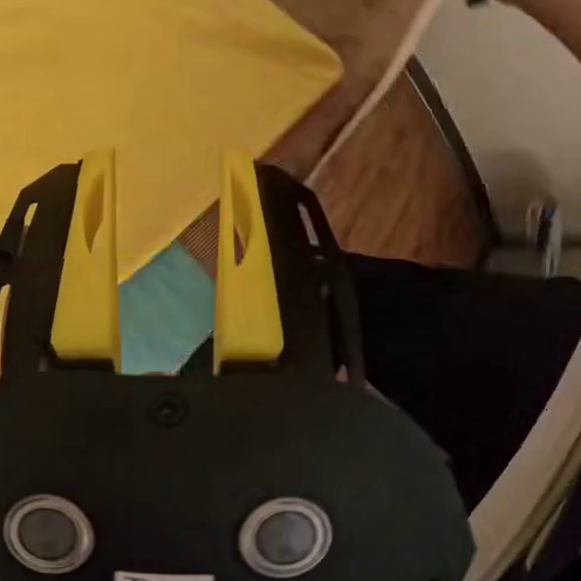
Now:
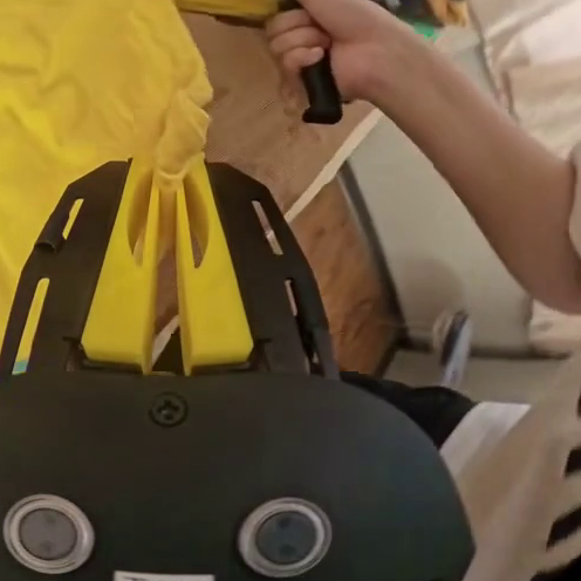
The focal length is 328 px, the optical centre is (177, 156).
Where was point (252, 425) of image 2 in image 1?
on the gripper
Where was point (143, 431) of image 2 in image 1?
on the gripper
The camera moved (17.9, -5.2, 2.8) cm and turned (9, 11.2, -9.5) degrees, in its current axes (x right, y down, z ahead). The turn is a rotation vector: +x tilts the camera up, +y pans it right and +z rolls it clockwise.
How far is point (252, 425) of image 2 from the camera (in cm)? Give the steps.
Match in image 1: it moves with the camera, so can't triangulate
Estimated depth ≈ 4.3 cm
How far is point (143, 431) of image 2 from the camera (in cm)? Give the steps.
Match in image 1: it moves with the camera, so can't triangulate
Estimated depth ≈ 4.3 cm
